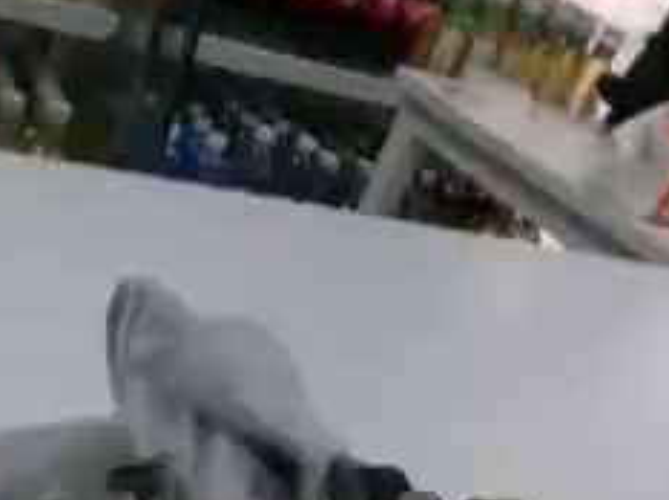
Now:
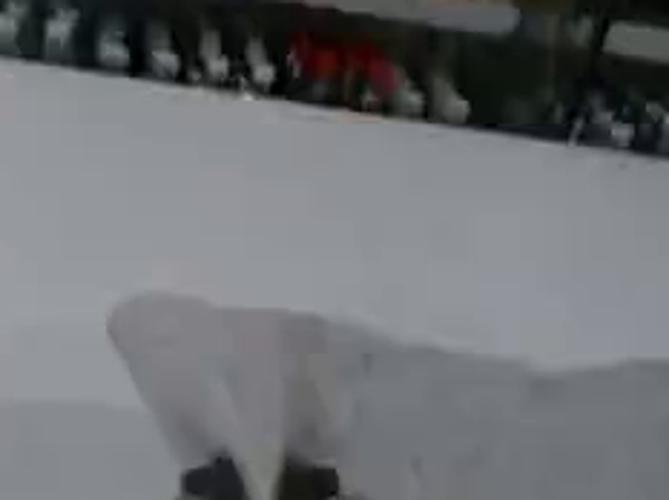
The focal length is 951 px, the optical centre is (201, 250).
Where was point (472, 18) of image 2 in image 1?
[73, 21]
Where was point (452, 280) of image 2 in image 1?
out of view
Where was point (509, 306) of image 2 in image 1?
out of view
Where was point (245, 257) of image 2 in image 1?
out of view
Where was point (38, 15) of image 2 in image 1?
out of view
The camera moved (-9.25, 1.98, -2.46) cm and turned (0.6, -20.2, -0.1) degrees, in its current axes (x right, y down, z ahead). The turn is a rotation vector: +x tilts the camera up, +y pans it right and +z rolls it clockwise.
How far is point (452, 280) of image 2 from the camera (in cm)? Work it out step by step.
Same point in image 1: out of view, so can't triangulate
Estimated depth ≈ 41.8 cm
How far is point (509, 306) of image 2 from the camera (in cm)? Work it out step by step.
Same point in image 1: out of view, so can't triangulate
Estimated depth ≈ 40.5 cm
